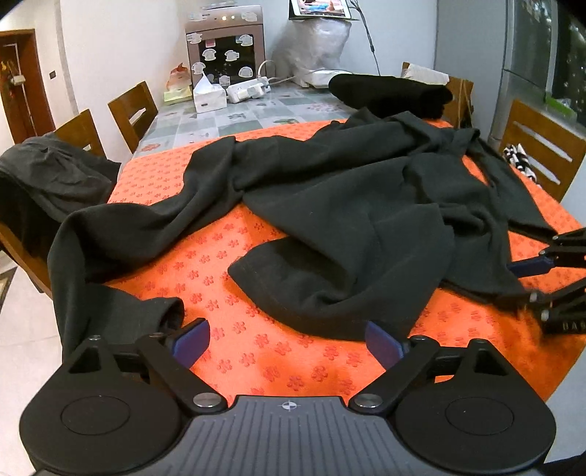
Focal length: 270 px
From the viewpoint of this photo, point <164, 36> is 29.9 inches away.
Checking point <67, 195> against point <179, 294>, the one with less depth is point <179, 294>.
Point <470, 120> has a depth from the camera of 35.0 inches.
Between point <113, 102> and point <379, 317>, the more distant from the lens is point <113, 102>.
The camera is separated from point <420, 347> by 3.4 inches.
